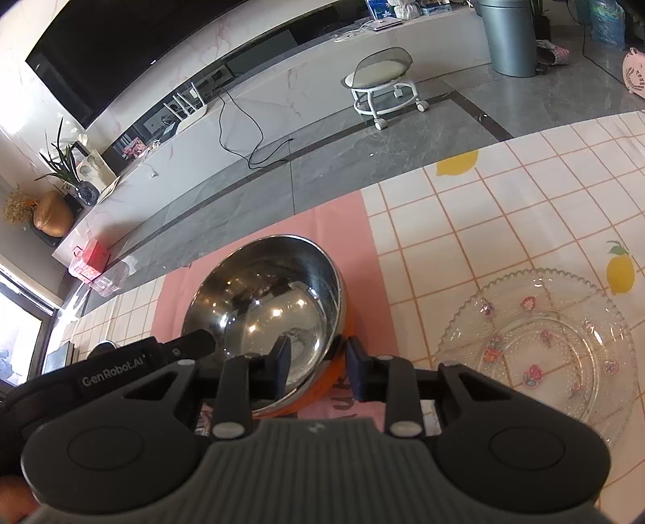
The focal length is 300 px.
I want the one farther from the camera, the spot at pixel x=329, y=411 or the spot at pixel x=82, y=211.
The spot at pixel x=82, y=211
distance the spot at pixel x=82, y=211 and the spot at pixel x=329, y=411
About 2274 millimetres
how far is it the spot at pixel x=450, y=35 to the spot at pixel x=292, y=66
About 736 millimetres
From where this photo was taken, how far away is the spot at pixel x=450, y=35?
About 949 millimetres
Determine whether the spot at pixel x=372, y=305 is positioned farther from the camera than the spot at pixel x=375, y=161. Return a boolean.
False
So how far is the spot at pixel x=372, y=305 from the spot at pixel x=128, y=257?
About 1680 millimetres
